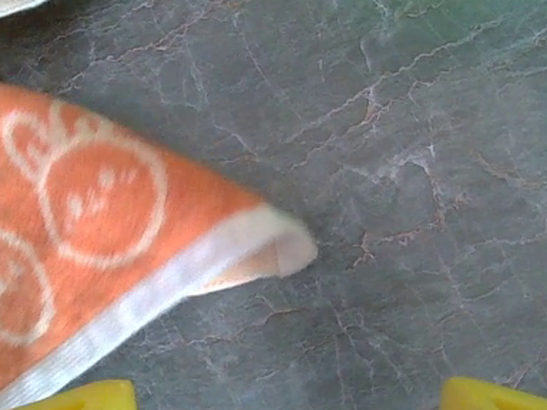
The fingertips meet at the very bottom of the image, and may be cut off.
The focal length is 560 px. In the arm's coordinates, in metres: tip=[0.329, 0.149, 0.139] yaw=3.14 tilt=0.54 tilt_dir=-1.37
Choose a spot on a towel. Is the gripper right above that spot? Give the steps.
Towel: pixel (9, 232)
Where the gripper would land: (325, 310)
Gap right in the picture ≈ -0.111 m
Gap up in the picture ≈ 0.030 m
Picture right, in the arm's axes = (cos(yaw), sin(yaw)) = (cos(3.14), sin(3.14)) = (-1.000, 0.002)
Picture up, in the arm's axes = (-sin(yaw), cos(yaw)) = (-0.002, -1.000)
Move = gap right × picture right + gap up × picture up = -0.111 × (-1.000, 0.002) + 0.030 × (-0.002, -1.000) = (0.111, -0.030) m
Target = tip + move = (0.329, 0.149) + (0.111, -0.030) = (0.440, 0.119) m
Length of the move = √(0.111² + (-0.030)²) = 0.115 m
Lined up (within 0.02 m)? 0.115 ≥ 0.02, so no
